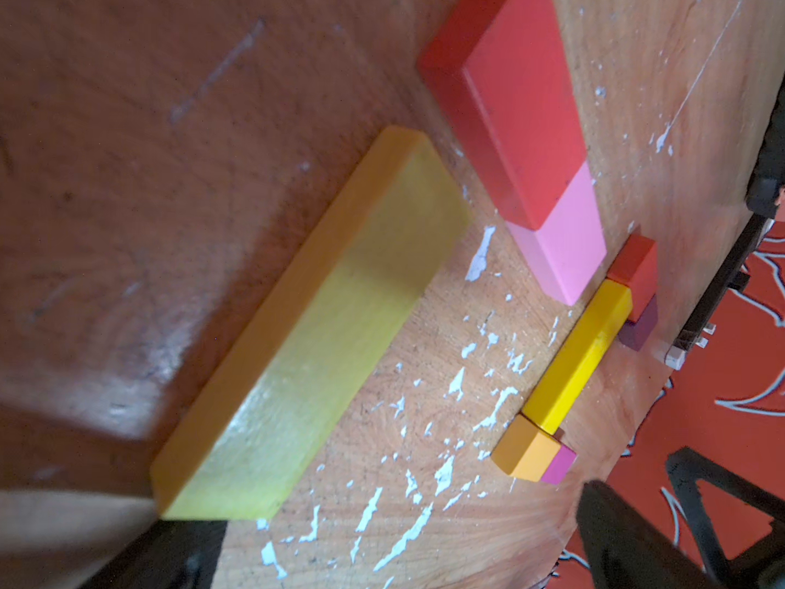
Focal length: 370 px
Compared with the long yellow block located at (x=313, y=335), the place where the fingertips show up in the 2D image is lower.
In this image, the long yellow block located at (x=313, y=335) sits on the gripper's left.
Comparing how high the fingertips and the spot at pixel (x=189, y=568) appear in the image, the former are higher.
